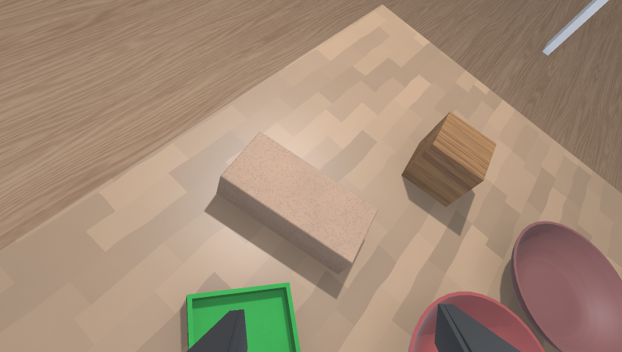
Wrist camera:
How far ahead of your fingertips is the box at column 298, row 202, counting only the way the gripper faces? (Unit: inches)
About 7.6 inches.
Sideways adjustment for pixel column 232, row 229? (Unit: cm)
Left by 7.9 centimeters.
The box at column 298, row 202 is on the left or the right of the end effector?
Left.
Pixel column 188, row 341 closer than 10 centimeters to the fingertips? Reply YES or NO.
NO.
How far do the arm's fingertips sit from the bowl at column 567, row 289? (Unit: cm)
About 40.2 centimeters.
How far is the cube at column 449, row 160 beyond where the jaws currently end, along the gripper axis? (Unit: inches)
About 10.0 inches.
